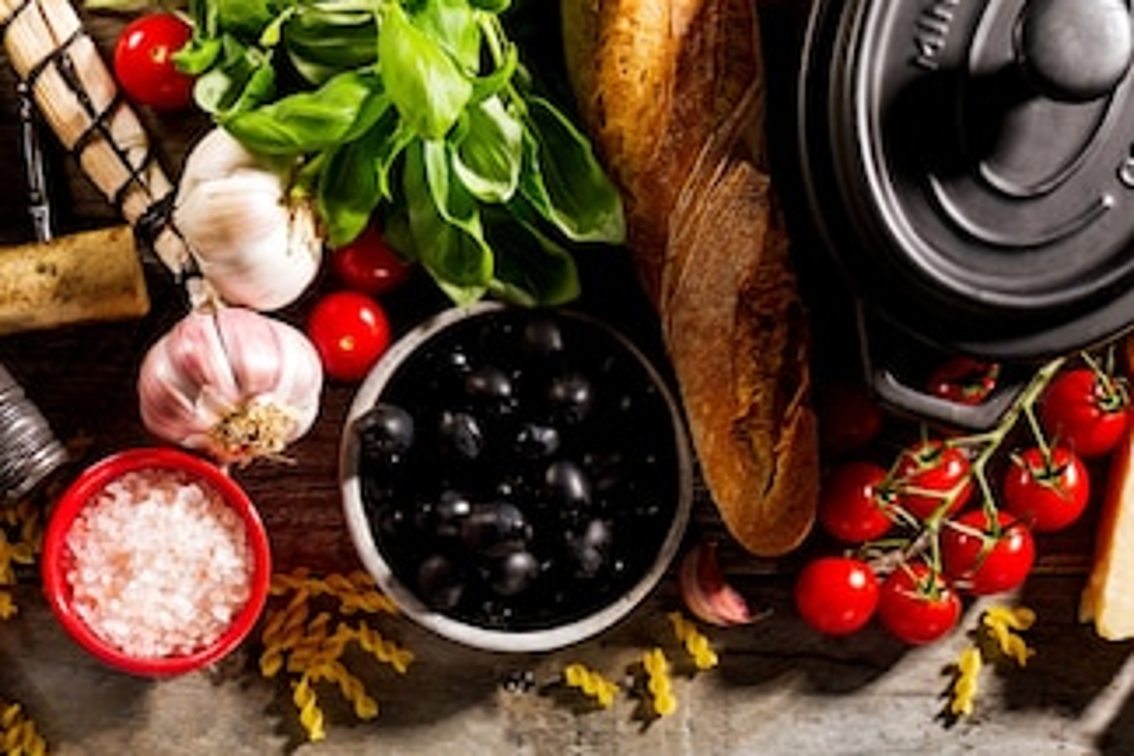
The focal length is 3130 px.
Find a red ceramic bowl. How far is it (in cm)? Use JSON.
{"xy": [152, 561], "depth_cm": 86.8}
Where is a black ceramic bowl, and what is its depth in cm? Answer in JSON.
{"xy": [516, 477], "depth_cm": 85.9}
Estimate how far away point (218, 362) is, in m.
0.84
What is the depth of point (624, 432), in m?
0.87
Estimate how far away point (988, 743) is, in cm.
92.4
